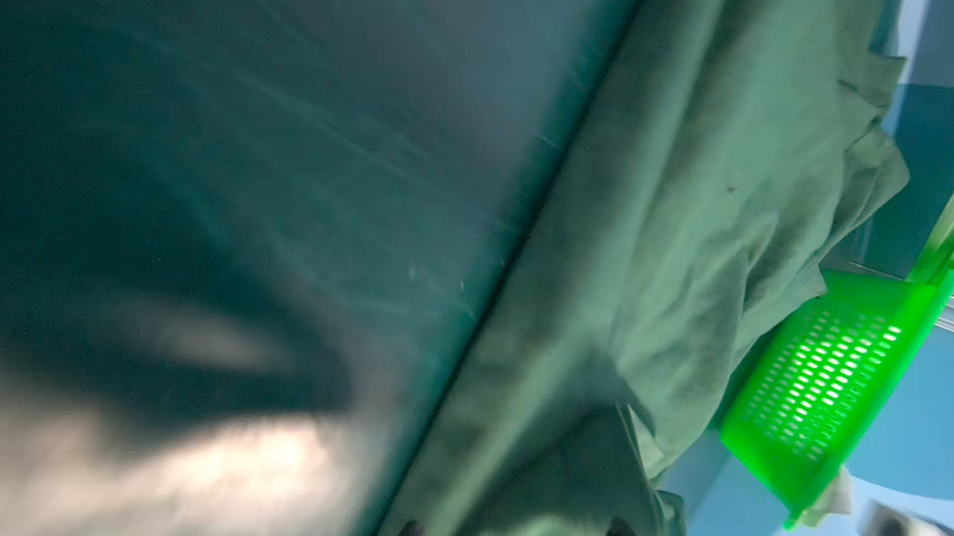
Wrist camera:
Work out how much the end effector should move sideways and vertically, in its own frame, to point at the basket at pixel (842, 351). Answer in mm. The gripper should go 291 millimeters right and 126 millimeters down.
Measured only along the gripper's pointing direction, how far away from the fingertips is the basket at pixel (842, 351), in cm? Around 22.8 centimeters to go.
